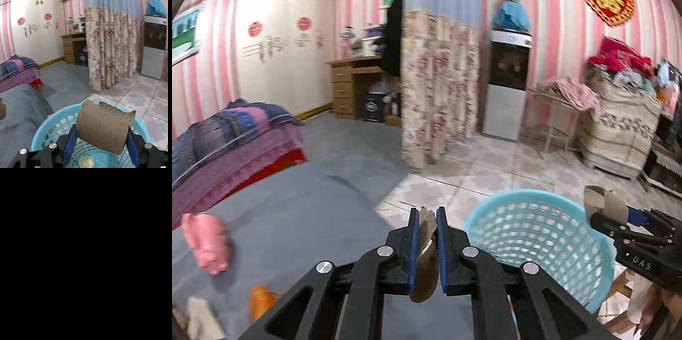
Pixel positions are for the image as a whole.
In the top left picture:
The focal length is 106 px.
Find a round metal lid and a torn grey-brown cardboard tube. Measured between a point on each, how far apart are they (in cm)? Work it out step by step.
Round metal lid: at (86, 163), depth ≈ 34.8 cm
Torn grey-brown cardboard tube: at (105, 124), depth ≈ 11.1 cm
Gap in the image plane ≈ 22.8 cm
Depth gap = 34.8 − 11.1 = 23.7 cm
Total distance = √(gap in the image plane² + depth gap²) = √(22.8² + 23.7²) = 32.9 cm
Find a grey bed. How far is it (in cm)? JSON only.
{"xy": [19, 115], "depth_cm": 26.2}
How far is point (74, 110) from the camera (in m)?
0.288
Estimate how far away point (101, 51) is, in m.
0.985
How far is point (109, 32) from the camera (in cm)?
92.9
